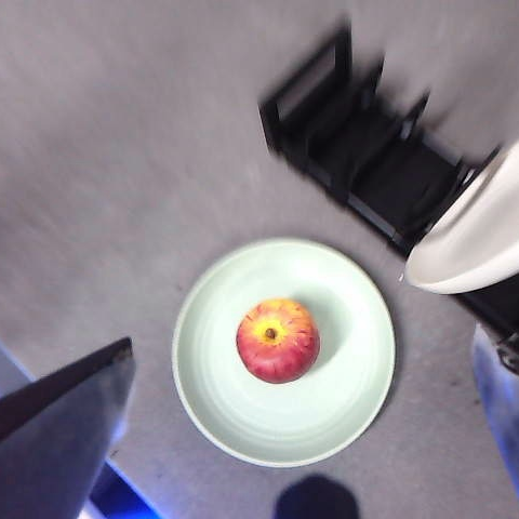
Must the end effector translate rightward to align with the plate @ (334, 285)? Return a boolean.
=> true
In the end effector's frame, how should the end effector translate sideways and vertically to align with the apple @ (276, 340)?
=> 1.0 in left, 5.2 in down
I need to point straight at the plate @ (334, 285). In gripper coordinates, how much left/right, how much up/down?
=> 1.0 in right, 4.7 in down
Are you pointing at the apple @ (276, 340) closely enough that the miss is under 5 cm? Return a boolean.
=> false
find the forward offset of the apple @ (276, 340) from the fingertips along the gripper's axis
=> 8.9 in
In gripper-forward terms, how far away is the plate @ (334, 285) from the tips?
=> 12.1 in
